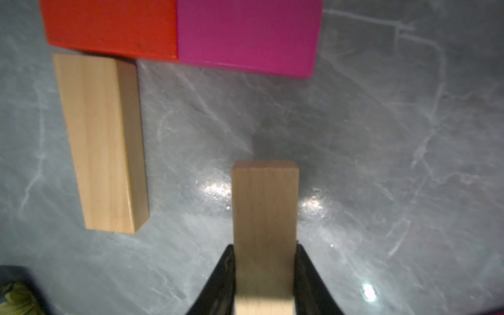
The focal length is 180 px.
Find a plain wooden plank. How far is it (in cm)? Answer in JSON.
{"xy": [97, 81], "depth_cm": 8.2}
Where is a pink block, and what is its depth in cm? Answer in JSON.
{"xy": [247, 35], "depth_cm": 7.6}
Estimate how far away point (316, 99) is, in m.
0.09
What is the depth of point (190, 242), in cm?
12.0
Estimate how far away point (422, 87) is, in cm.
9.0
